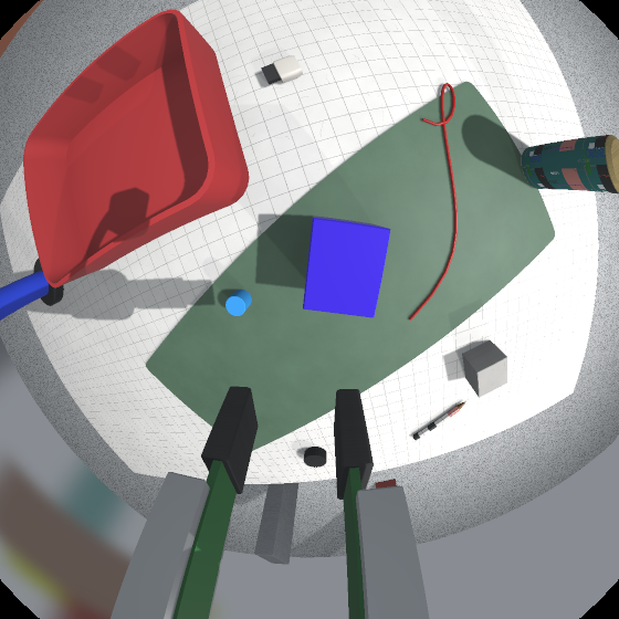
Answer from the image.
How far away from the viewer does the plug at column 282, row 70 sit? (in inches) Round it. The camera is 7 inches from the plug at column 282, row 70.
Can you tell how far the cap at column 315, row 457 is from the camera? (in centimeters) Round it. It's 35 centimeters away.
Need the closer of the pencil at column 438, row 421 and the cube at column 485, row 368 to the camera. It looks like the cube is nearer.
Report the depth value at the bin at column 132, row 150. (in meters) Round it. Looks like 0.22 meters.
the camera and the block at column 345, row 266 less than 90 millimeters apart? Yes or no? no
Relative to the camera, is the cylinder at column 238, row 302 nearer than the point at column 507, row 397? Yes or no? yes
